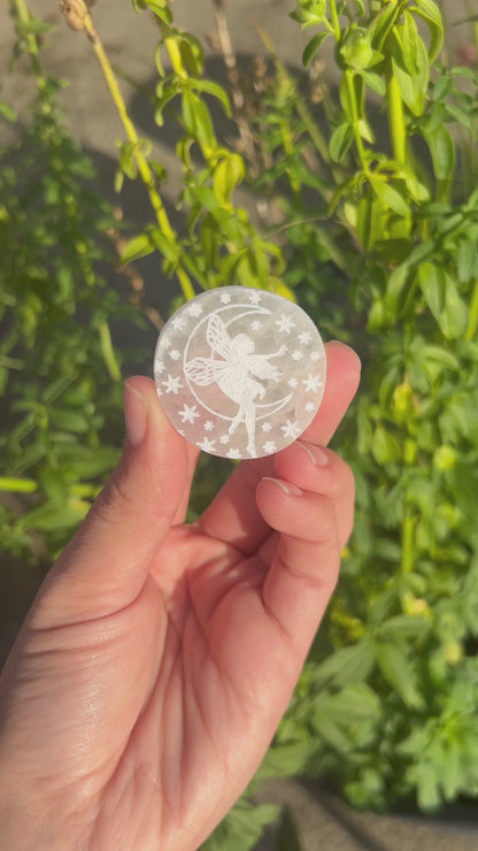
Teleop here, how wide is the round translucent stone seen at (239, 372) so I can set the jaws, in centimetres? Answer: Something like 4.0 centimeters.
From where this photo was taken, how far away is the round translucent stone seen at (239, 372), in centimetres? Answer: Estimated at 26.1 centimeters.
